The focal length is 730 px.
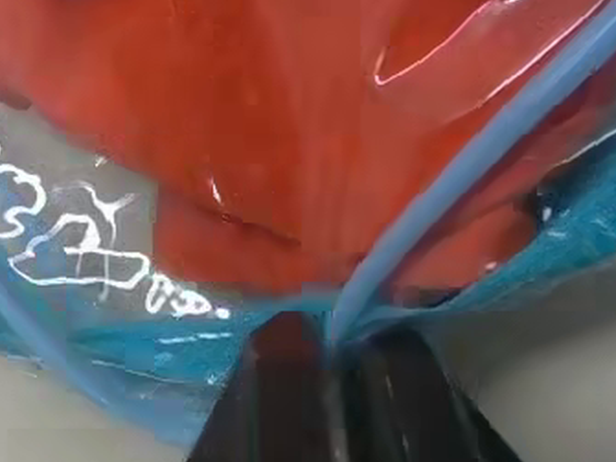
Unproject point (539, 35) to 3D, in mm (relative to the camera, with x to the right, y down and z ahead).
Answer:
(24, -21, 81)

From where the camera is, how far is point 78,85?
0.391ft

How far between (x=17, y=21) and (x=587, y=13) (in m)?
0.10

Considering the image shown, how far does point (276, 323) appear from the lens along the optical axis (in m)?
0.08

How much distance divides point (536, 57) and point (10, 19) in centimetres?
9.3

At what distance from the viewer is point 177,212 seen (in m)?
0.11

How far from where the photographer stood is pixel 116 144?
0.373ft

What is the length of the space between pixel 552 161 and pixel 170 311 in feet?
0.20

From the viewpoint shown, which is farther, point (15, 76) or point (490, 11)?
point (15, 76)

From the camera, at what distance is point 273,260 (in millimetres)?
101

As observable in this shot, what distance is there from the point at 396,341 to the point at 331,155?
0.03 metres

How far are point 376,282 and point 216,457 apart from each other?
1.18 inches

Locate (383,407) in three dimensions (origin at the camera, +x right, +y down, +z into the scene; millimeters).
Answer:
(7, 17, 71)

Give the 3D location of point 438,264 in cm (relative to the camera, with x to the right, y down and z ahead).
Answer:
(1.5, 0.4, 8.6)

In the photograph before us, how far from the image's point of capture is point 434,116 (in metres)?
0.09

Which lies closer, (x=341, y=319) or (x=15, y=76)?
(x=341, y=319)

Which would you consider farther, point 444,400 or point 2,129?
point 2,129

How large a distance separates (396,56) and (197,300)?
4.6 centimetres

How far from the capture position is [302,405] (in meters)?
0.07

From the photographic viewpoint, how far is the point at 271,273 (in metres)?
0.10

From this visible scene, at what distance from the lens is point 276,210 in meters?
0.10
